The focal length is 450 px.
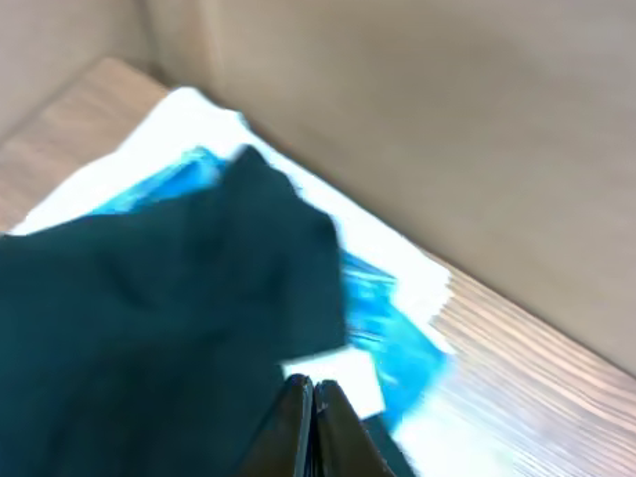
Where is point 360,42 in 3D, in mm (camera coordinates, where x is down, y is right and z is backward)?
(-111, 24, -253)

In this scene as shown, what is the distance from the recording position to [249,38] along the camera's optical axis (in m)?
0.30

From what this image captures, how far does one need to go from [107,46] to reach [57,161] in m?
0.11

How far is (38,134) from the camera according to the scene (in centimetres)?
36.2

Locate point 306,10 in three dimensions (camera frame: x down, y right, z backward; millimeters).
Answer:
(-132, -7, -259)

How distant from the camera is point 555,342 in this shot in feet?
1.19

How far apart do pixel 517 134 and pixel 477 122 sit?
2.2cm

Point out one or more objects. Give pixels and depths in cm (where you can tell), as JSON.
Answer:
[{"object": "wall", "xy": [495, 152], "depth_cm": 25.6}, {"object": "T-shirt", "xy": [134, 332]}]

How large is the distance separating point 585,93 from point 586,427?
26.5 centimetres

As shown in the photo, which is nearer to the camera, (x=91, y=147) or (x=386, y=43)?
(x=386, y=43)

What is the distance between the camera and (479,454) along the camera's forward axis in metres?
0.32

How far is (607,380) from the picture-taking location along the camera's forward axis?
35.6 centimetres

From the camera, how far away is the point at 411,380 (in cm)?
27.3

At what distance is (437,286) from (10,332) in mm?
285

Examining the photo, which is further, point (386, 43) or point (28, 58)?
point (28, 58)

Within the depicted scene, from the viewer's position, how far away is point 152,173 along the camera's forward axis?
0.34 m

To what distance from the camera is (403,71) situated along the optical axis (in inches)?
9.83

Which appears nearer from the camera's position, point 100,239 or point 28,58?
point 100,239
